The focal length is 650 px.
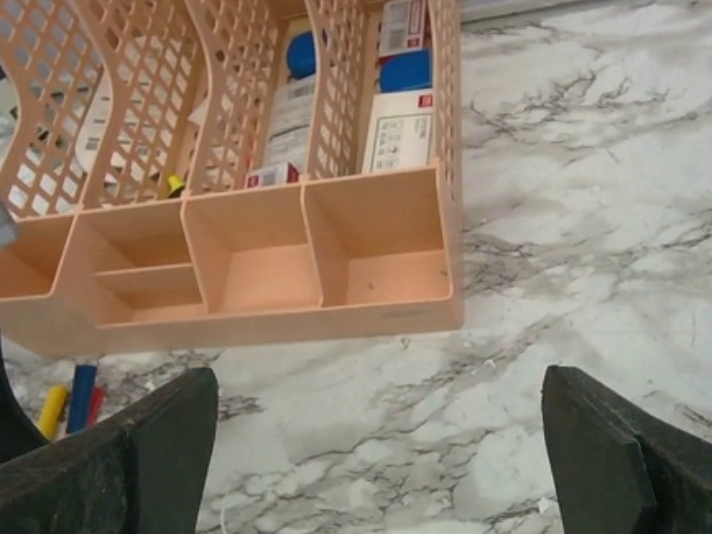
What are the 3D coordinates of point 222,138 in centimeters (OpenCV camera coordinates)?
(-9.4, -9.1, 47.5)

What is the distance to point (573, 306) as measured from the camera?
0.398 m

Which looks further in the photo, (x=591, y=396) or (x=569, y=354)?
(x=569, y=354)

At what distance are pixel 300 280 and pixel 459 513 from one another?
18.1 centimetres

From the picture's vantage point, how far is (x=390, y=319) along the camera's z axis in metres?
0.407

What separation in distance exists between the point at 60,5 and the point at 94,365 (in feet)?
1.003

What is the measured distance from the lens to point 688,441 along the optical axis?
0.093 meters

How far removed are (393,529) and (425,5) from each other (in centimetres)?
41.9

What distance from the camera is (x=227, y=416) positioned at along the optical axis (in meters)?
0.432

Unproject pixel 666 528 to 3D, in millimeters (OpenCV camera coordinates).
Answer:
(39, 33, 77)

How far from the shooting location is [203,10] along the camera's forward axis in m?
0.463

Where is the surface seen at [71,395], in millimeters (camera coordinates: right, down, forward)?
(-198, 90, 463)

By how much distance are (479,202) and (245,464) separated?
23.7 centimetres

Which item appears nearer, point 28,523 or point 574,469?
point 28,523

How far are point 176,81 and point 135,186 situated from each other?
0.409ft

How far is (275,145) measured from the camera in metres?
0.527

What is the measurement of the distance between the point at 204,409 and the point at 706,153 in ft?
1.337

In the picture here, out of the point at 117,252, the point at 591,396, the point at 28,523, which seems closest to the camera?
the point at 28,523

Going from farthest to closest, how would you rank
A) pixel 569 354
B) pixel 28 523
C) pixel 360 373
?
pixel 360 373, pixel 569 354, pixel 28 523

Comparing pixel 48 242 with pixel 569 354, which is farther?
pixel 48 242

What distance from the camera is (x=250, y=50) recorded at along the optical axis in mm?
536

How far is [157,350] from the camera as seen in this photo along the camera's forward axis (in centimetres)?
47.6

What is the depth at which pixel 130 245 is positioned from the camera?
1.525 feet
